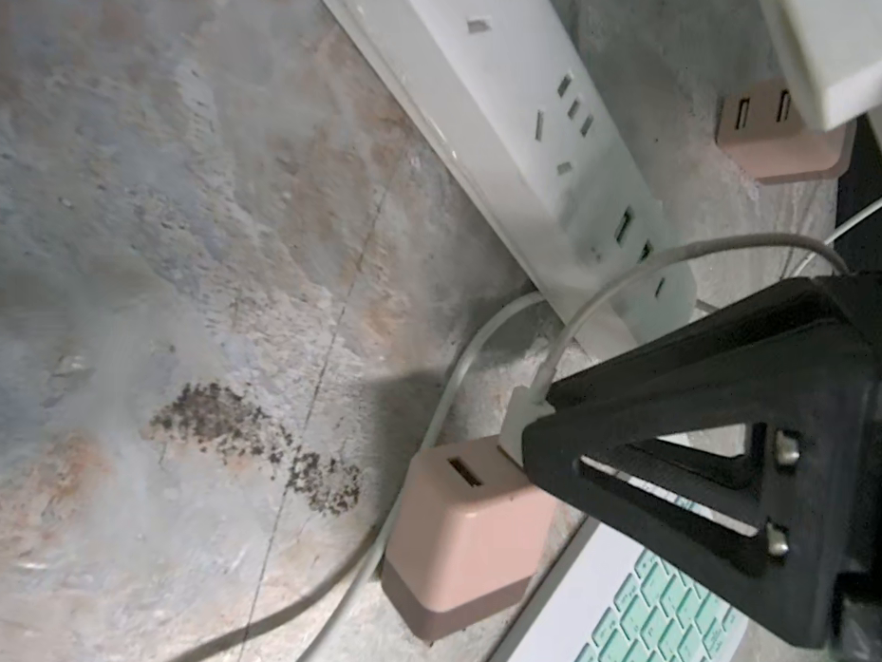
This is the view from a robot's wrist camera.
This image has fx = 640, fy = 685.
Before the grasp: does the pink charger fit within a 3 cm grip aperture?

nope

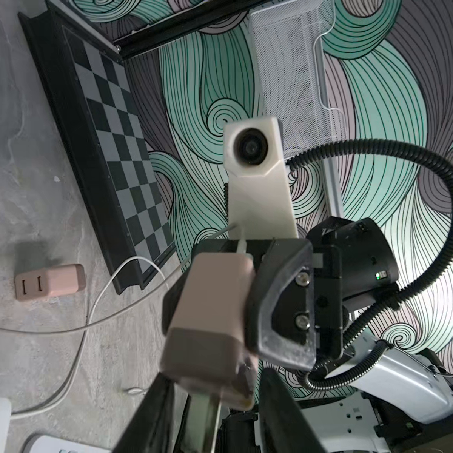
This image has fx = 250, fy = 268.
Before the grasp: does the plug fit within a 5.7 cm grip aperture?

yep

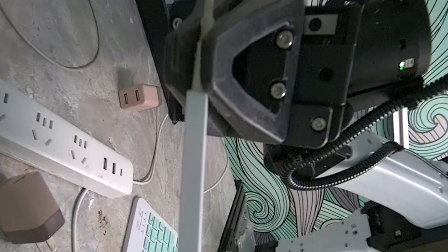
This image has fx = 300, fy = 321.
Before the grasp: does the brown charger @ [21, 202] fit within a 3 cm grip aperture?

nope

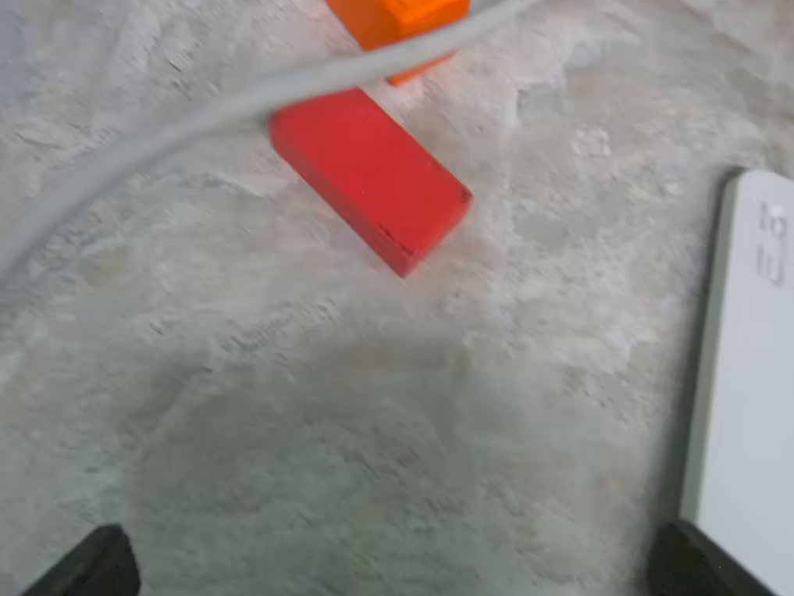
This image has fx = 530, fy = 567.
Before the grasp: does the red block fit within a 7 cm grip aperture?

yep

